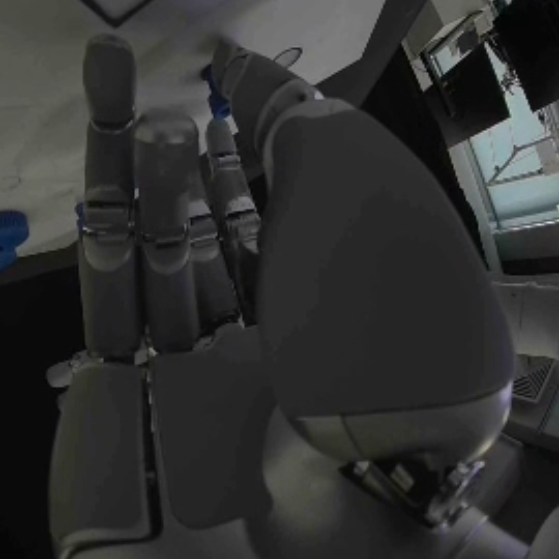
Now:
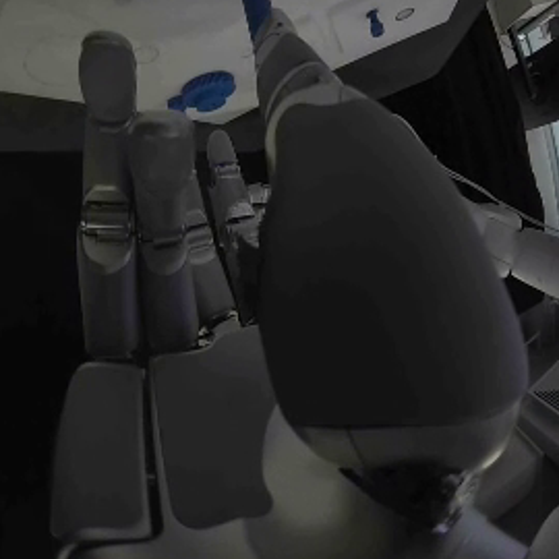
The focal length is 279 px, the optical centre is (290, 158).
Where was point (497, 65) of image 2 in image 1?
[413, 90]
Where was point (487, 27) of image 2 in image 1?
[401, 56]
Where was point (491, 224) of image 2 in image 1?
hidden
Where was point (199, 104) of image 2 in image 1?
out of view
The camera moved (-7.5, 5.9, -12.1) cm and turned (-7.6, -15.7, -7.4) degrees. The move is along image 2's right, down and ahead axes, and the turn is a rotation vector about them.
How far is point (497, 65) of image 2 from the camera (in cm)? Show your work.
In image 1: (413, 90)
Lens distortion: too large to triangulate
Depth: about 121.4 cm
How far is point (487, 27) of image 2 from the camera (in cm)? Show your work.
In image 1: (401, 56)
Lens distortion: too large to triangulate
Depth: about 121.7 cm
